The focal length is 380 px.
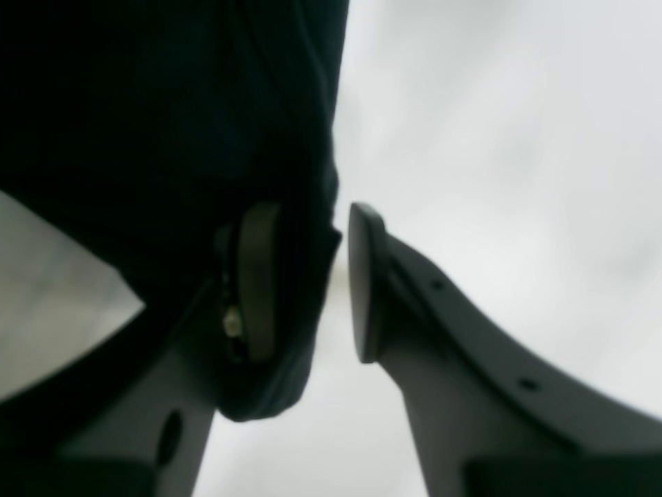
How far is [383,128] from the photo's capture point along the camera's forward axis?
0.15 m

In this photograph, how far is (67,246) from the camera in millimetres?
159

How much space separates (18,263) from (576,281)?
24.4cm

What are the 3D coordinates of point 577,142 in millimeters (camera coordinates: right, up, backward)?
(99, 43, -157)

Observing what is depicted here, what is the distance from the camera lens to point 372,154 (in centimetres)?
15.6

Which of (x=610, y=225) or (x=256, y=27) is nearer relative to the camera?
(x=256, y=27)

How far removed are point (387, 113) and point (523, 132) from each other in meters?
0.06

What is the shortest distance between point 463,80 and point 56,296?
197 millimetres

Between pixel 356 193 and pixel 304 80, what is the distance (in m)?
0.06

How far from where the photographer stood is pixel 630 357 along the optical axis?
0.17m

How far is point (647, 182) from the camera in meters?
0.16

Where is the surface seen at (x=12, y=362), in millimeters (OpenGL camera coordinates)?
(-149, -54, -169)

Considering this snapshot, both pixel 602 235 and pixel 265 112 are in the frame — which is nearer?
pixel 265 112

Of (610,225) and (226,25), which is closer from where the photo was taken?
(226,25)

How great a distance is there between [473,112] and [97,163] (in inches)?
5.56

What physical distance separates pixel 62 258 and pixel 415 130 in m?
0.16

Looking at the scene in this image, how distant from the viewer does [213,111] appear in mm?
121

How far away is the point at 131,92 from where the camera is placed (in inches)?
4.69

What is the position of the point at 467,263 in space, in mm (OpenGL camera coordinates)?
(58, -6, -164)

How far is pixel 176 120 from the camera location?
0.401 ft

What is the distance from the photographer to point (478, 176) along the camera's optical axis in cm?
15.8
